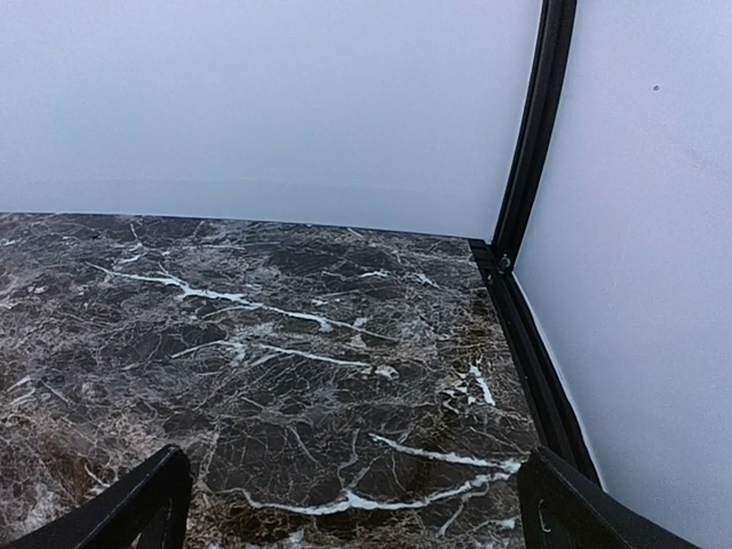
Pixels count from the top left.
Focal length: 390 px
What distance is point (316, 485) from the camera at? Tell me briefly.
19.9 centimetres, roughly.
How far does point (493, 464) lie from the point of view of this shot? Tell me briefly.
Roughly 21.4 centimetres.
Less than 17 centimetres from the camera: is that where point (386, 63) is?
no
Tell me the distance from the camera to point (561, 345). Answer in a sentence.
That's 34.7 centimetres.
